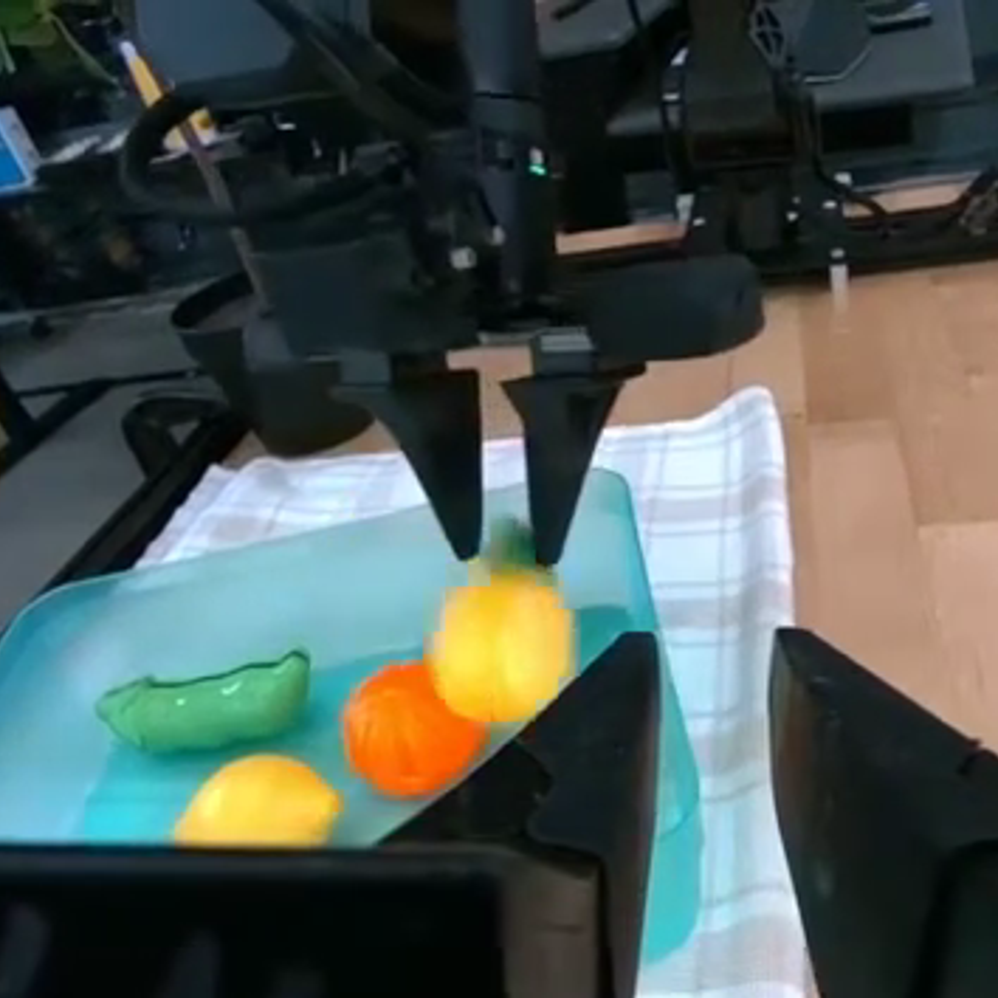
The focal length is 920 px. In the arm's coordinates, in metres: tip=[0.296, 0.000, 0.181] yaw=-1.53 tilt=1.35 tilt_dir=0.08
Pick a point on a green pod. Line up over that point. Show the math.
Green pod: at (207, 703)
Spot straight below the gripper: below the image
Offset right in the image: about -0.209 m
Offset up in the image: about 0.183 m
Image right, in the arm's axes = (cos(yaw), sin(yaw)) = (cos(-1.53), sin(-1.53)) = (0.041, -0.999)
Image up, in the arm's axes = (-sin(yaw), cos(yaw)) = (0.999, 0.041)
Move = offset right * image right + offset up * image up = -0.209 * (0.041, -0.999) + 0.183 * (0.999, 0.041) = (0.174, 0.216) m
Target = tip + move = (0.296, 0.000) + (0.174, 0.216) = (0.470, 0.216) m
Distance to move = sqrt(0.174^2 + 0.216^2) = 0.277 m
Lined up before the move (within 0.02 m)? 0.277 >= 0.02, so no
